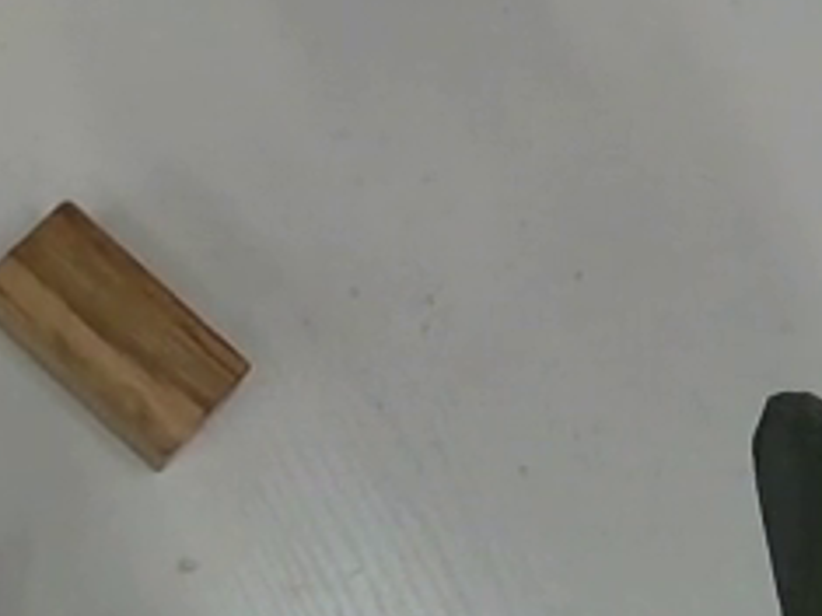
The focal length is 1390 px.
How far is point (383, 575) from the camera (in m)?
0.346
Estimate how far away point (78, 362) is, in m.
0.317
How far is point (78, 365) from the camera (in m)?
0.317
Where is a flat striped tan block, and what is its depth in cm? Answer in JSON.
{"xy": [113, 334], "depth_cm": 31.9}
